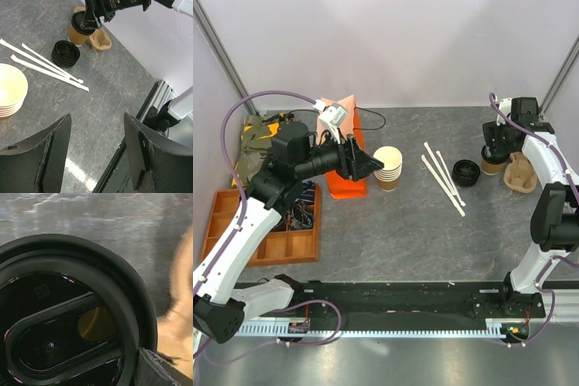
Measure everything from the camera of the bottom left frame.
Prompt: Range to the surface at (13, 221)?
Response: 25.8 centimetres

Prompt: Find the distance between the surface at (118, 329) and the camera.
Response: 14.1 centimetres

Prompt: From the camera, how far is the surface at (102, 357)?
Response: 14.2 centimetres

